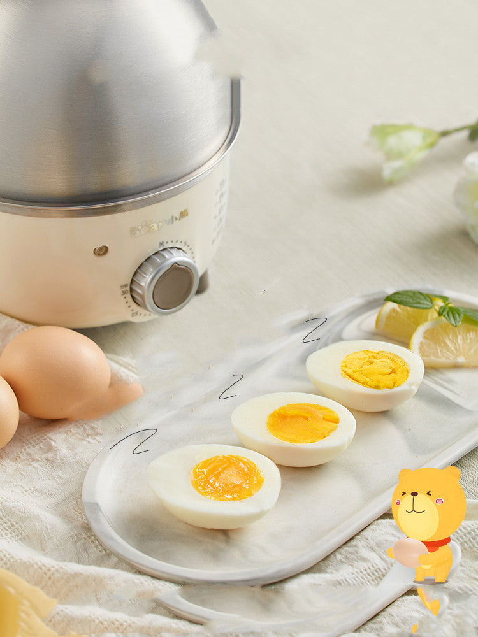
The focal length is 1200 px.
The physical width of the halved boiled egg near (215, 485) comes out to 3.5 centimeters.
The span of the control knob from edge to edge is 3.3 centimeters.
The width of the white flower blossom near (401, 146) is 3.6 centimeters.
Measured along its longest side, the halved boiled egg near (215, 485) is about 5.6 centimeters.
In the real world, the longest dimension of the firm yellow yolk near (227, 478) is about 3.1 centimeters.
